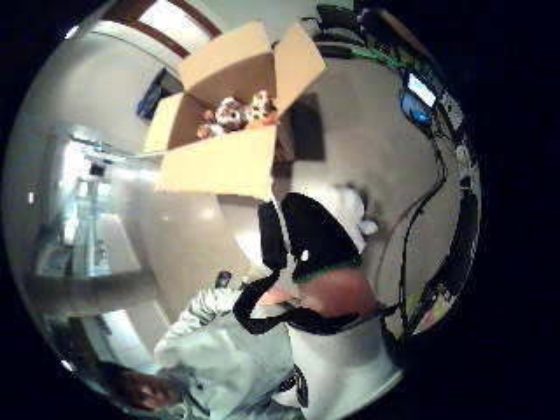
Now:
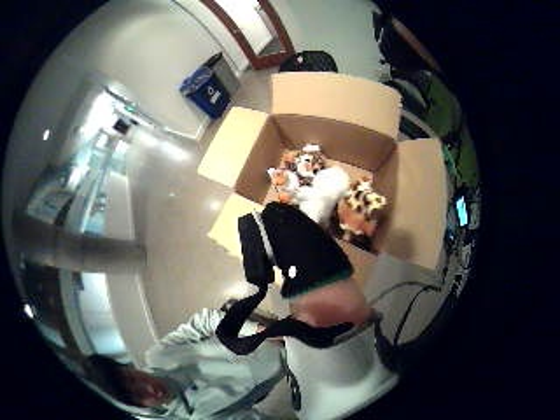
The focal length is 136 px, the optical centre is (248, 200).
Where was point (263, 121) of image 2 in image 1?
[180, 98]
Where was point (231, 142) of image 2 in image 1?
[162, 121]
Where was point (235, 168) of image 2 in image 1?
[165, 135]
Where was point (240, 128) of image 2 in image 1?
[166, 110]
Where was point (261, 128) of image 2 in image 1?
[179, 103]
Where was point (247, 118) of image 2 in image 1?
[170, 101]
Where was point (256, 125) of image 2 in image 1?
[175, 102]
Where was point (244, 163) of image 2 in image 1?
[170, 129]
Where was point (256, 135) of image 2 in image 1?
[176, 108]
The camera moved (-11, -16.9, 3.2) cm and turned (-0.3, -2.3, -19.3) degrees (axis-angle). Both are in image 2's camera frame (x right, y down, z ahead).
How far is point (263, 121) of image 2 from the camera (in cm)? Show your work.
In image 1: (180, 98)
Lens distortion: too large to triangulate
Depth ≈ 27.9 cm
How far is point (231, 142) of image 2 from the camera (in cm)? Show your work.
In image 1: (162, 121)
Lens distortion: too large to triangulate
Depth ≈ 29.0 cm
